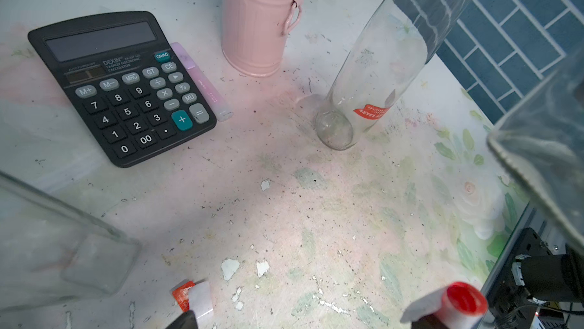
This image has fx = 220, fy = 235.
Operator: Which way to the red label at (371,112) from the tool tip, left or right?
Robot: right
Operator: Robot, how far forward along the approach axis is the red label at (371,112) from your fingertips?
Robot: ~0.202 m
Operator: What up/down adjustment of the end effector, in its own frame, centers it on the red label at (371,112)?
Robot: 0.047 m up
